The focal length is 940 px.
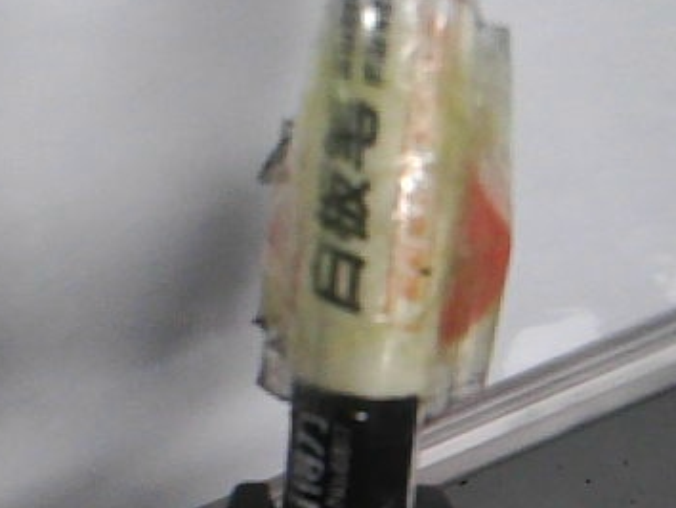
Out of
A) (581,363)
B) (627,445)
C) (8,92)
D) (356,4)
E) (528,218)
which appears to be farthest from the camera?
(627,445)

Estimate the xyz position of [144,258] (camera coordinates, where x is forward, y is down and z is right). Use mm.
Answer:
(168, 1, -35)

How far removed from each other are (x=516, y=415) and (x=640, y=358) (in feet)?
0.104

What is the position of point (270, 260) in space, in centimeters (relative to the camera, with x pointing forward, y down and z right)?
(10.2, 0.1, -0.7)

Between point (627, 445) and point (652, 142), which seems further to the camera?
point (627, 445)

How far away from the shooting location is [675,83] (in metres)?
0.187

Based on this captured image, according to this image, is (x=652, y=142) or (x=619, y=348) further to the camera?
(x=619, y=348)

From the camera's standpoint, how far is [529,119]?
0.180 m

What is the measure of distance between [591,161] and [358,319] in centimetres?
11.0

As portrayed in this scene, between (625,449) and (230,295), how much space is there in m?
0.930

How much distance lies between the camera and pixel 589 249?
200mm

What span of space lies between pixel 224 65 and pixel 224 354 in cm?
5.7

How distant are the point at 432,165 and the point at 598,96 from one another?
10.1 cm

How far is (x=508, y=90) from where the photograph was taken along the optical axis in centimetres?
10.9

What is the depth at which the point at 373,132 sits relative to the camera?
9.1 centimetres

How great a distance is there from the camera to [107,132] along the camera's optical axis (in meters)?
0.155

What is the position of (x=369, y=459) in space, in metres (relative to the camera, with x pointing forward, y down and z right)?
(0.097, 0.021, 0.003)

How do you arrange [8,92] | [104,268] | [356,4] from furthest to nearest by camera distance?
1. [104,268]
2. [8,92]
3. [356,4]

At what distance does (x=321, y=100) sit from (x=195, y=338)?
0.096 metres

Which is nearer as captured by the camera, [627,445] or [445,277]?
[445,277]

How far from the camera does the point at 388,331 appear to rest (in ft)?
0.312

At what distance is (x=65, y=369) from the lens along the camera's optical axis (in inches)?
6.83

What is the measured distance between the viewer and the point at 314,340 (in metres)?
0.097
